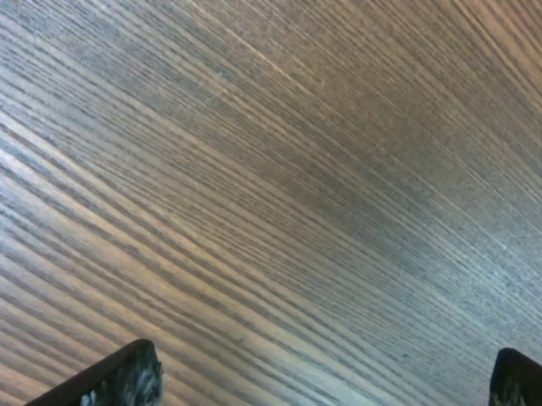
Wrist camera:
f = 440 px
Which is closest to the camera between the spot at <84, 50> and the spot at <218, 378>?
the spot at <84, 50>

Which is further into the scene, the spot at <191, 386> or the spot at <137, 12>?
the spot at <191, 386>

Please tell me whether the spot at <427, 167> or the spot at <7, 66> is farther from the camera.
the spot at <427, 167>

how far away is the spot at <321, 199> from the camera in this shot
166 millimeters

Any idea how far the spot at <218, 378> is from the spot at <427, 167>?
123 millimeters

